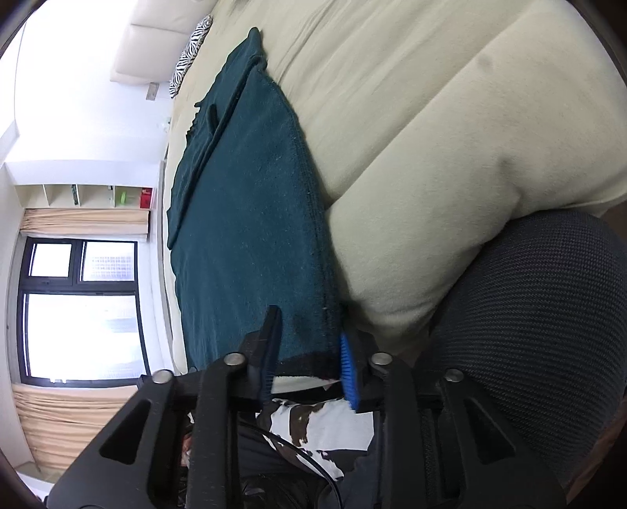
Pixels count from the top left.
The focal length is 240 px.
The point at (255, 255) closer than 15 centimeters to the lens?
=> no
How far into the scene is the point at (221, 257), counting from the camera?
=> about 27.7 centimeters
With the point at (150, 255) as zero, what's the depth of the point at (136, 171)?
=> about -48.1 centimeters
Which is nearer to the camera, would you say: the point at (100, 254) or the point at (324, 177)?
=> the point at (324, 177)
